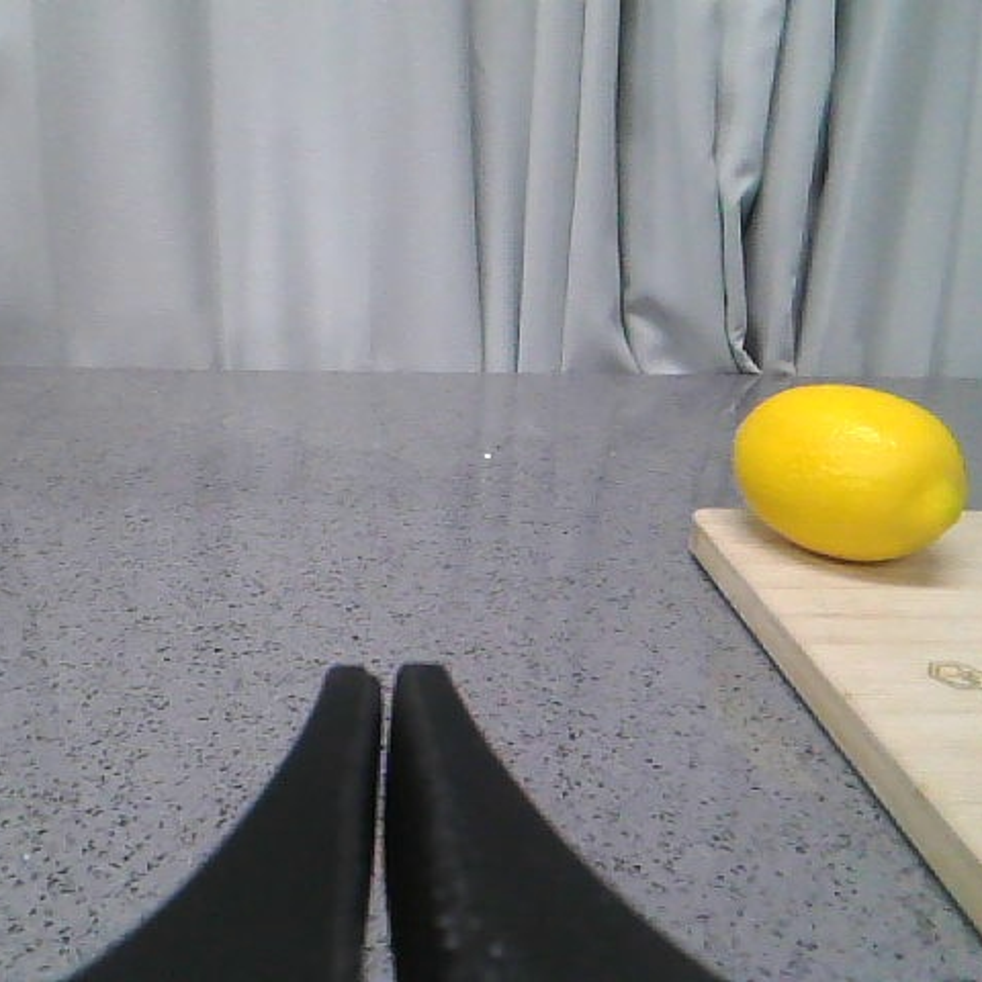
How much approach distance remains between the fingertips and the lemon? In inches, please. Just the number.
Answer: 9.3
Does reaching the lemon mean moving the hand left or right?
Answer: right
